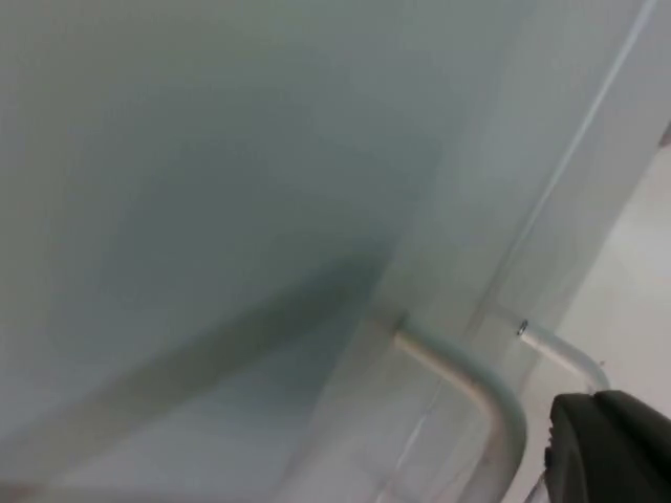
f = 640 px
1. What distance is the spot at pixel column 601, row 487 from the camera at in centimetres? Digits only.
8.5
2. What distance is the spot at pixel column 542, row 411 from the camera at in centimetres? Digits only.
24.3
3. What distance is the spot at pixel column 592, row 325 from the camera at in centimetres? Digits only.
23.3
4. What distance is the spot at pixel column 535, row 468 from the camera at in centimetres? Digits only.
24.2
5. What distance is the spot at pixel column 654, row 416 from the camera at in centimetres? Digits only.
10.6
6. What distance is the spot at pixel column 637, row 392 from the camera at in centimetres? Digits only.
22.3
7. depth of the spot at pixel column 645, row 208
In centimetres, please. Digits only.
22.5
